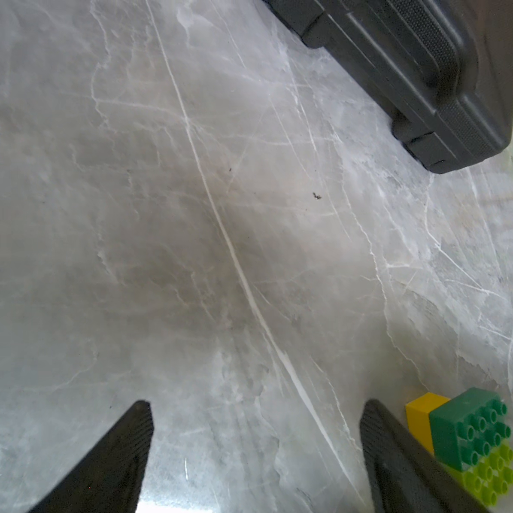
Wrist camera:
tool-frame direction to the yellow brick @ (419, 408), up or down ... down
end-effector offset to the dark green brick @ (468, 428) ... 149 mm to the right / 105 mm down / 67 mm forward
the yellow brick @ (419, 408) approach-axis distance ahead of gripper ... 86 mm
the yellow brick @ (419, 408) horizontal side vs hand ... right
